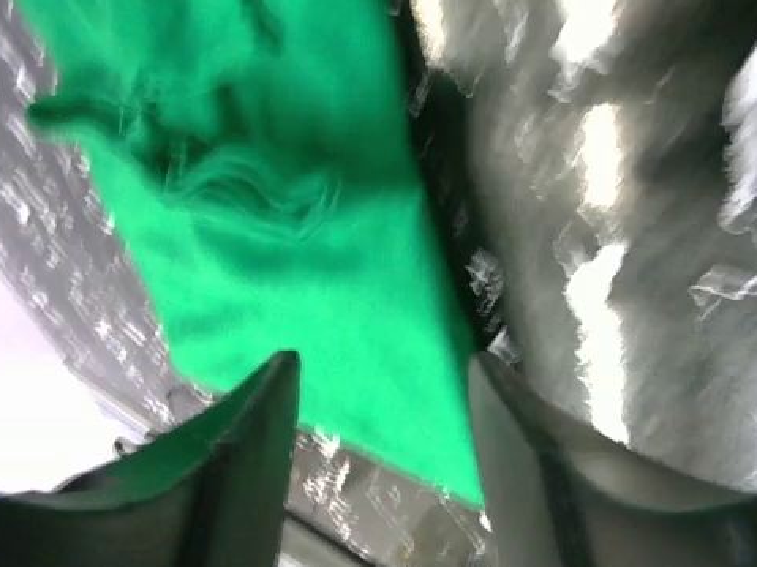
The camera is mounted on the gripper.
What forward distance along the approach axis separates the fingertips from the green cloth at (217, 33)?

Estimated 10.0 cm.

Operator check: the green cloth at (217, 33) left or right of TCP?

Pretty sure it's left.

